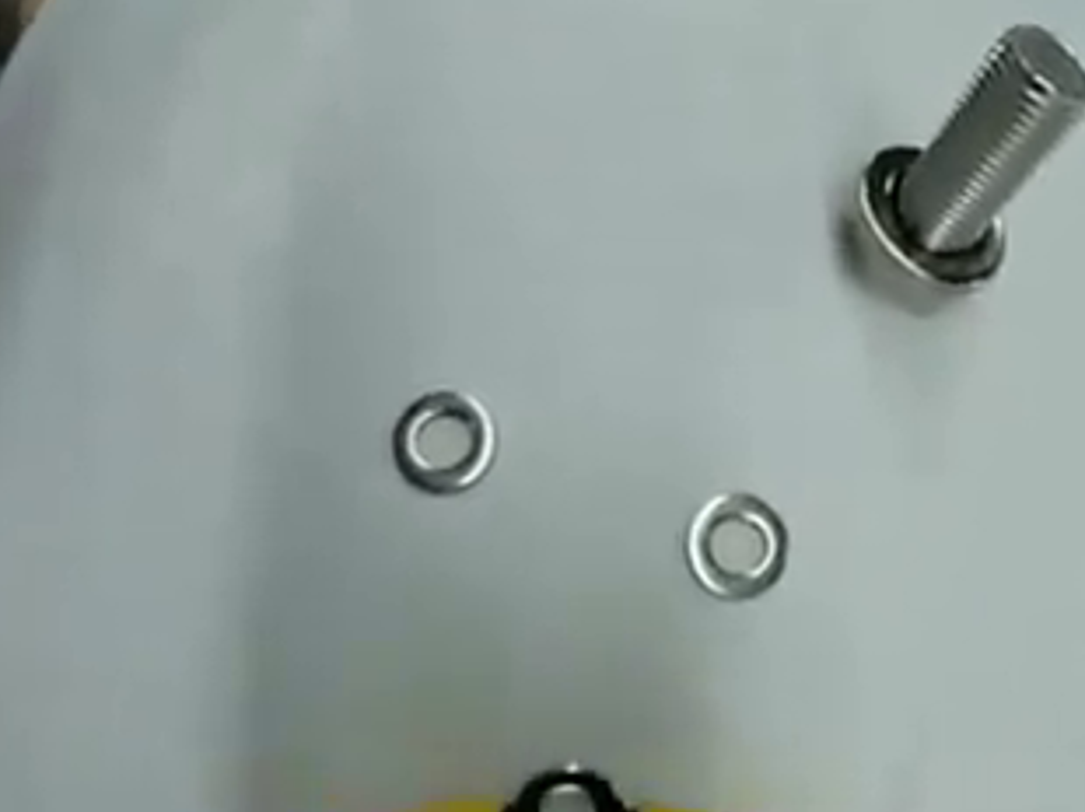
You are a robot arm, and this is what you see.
Would the small washer at (446,404) have to shift left in the image to move horizontally toward the large bolt at (925,208)?
1. yes 2. no
Answer:
2. no
Suppose the small washer at (446,404) got nudged directly away from the large bolt at (925,208). Would it move to the right or left in the image?
1. right 2. left
Answer:
2. left
